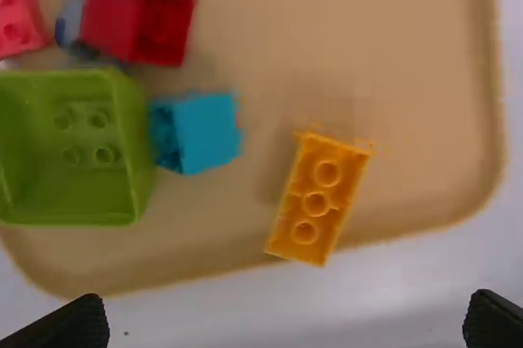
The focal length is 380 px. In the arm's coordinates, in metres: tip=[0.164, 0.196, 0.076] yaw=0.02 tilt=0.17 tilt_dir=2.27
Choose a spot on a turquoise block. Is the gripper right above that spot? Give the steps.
Turquoise block: at (199, 133)
Spot straight below the gripper: (306, 192)
Offset right in the image ≈ -0.047 m
Offset up in the image ≈ 0.028 m
Image right, in the arm's axes = (cos(yaw), sin(yaw)) = (cos(0.02), sin(0.02)) = (1.000, 0.020)
Image up, in the arm's axes = (-sin(yaw), cos(yaw)) = (-0.020, 1.000)
Move = offset right · image right + offset up · image up = -0.047 · (1.000, 0.020) + 0.028 · (-0.020, 1.000) = (-0.048, 0.027) m
Goal = tip + move = (0.164, 0.196) + (-0.048, 0.027) = (0.116, 0.223) m
Length of the move = √((-0.048)² + 0.027²) = 0.055 m
Lined up (within 0.02 m)? 0.055 ≥ 0.02, so no
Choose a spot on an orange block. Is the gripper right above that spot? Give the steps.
Orange block: at (319, 196)
Spot straight below the gripper: (306, 192)
Offset right in the image ≈ 0.006 m
Offset up in the image ≈ -0.003 m
Image right, in the arm's axes = (cos(yaw), sin(yaw)) = (cos(0.02), sin(0.02)) = (1.000, 0.020)
Image up, in the arm's axes = (-sin(yaw), cos(yaw)) = (-0.020, 1.000)
Move = offset right · image right + offset up · image up = 0.006 · (1.000, 0.020) + (-0.003) · (-0.020, 1.000) = (0.006, -0.003) m
Goal = tip + move = (0.164, 0.196) + (0.006, -0.003) = (0.170, 0.193) m
Length of the move = √(0.006² + (-0.003)²) = 0.007 m
Lined up (within 0.02 m)? 0.007 < 0.02, so yes
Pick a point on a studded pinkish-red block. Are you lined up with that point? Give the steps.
Studded pinkish-red block: at (4, 18)
Spot straight below the gripper: (306, 192)
Offset right in the image ≈ -0.133 m
Offset up in the image ≈ 0.078 m
Image right, in the arm's axes = (cos(yaw), sin(yaw)) = (cos(0.02), sin(0.02)) = (1.000, 0.020)
Image up, in the arm's axes = (-sin(yaw), cos(yaw)) = (-0.020, 1.000)
Move = offset right · image right + offset up · image up = -0.133 · (1.000, 0.020) + 0.078 · (-0.020, 1.000) = (-0.135, 0.075) m
Goal = tip + move = (0.164, 0.196) + (-0.135, 0.075) = (0.029, 0.271) m
Length of the move = √((-0.135)² + 0.075²) = 0.154 m
Lined up (within 0.02 m)? 0.154 ≥ 0.02, so no
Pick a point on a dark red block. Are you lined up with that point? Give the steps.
Dark red block: at (136, 18)
Spot straight below the gripper: (306, 192)
Offset right in the image ≈ -0.067 m
Offset up in the image ≈ 0.075 m
Image right, in the arm's axes = (cos(yaw), sin(yaw)) = (cos(0.02), sin(0.02)) = (1.000, 0.020)
Image up, in the arm's axes = (-sin(yaw), cos(yaw)) = (-0.020, 1.000)
Move = offset right · image right + offset up · image up = -0.067 · (1.000, 0.020) + 0.075 · (-0.020, 1.000) = (-0.069, 0.074) m
Goal = tip + move = (0.164, 0.196) + (-0.069, 0.074) = (0.095, 0.270) m
Length of the move = √((-0.069)² + 0.074²) = 0.101 m
Lined up (within 0.02 m)? 0.101 ≥ 0.02, so no
